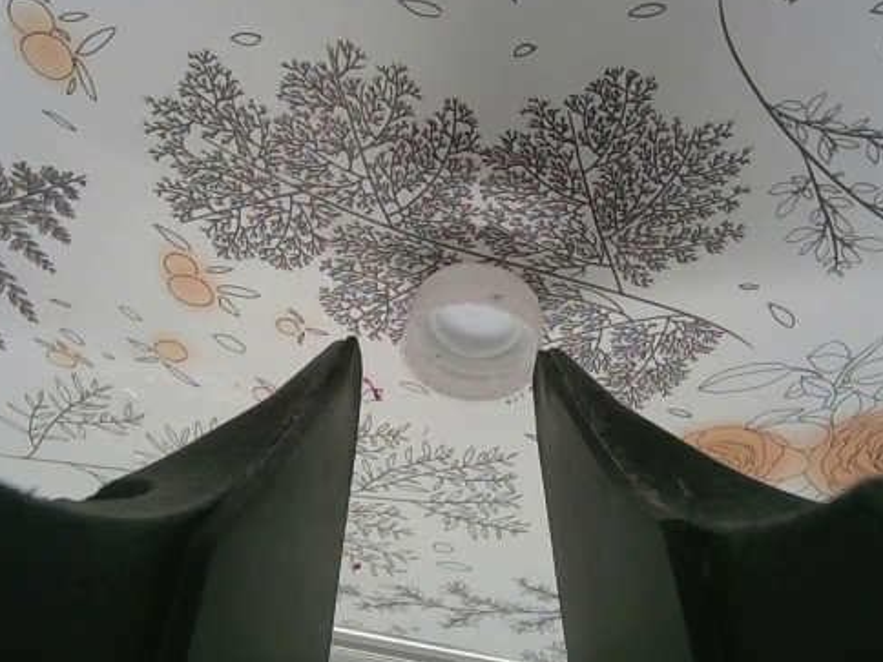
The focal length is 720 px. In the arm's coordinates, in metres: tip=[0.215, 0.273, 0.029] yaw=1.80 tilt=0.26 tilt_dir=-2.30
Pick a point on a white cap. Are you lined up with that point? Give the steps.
White cap: at (471, 329)
Spot straight below the gripper: (454, 321)
Gap right in the picture: about 0.004 m
Gap up in the picture: about -0.002 m
Picture right, in the arm's axes = (cos(yaw), sin(yaw)) = (cos(1.80), sin(1.80)) = (-0.227, 0.974)
Picture up, in the arm's axes = (-sin(yaw), cos(yaw)) = (-0.974, -0.227)
Move = gap right * picture right + gap up * picture up = 0.004 * (-0.227, 0.974) + (-0.002) * (-0.974, -0.227) = (0.001, 0.004) m
Goal = tip + move = (0.215, 0.273) + (0.001, 0.004) = (0.216, 0.277) m
Length of the move = sqrt(0.001^2 + 0.004^2) = 0.004 m
Lined up (within 0.02 m)? 0.004 < 0.02, so yes
